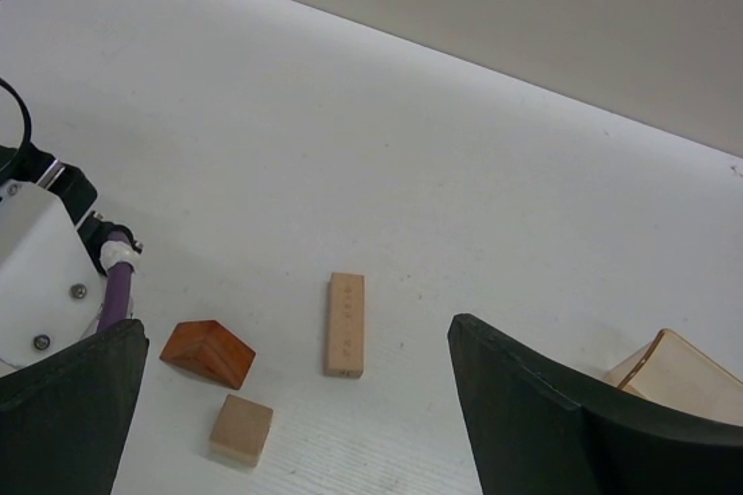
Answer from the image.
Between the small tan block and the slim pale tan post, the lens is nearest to the small tan block.
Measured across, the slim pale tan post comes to 1.1 inches.
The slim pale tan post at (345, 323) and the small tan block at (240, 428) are 4.1 inches apart.
